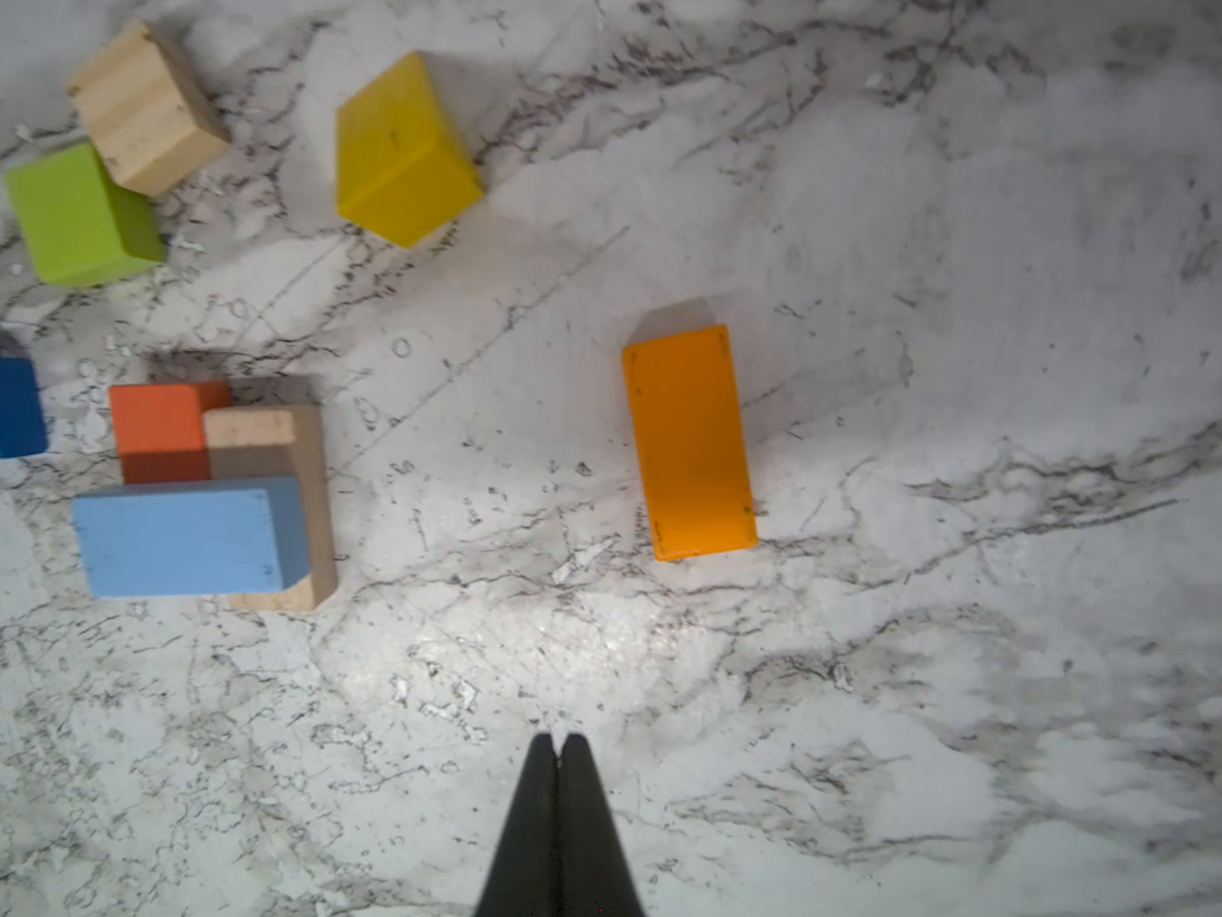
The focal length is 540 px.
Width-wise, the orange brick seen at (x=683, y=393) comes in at 2.8cm.
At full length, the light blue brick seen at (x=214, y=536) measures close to 6.3cm.
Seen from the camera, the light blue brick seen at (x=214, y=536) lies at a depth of 14.8cm.
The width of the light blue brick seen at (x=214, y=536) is 3.0cm.
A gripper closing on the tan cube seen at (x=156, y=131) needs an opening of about 3.2cm.
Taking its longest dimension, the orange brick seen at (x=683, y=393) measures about 5.7cm.
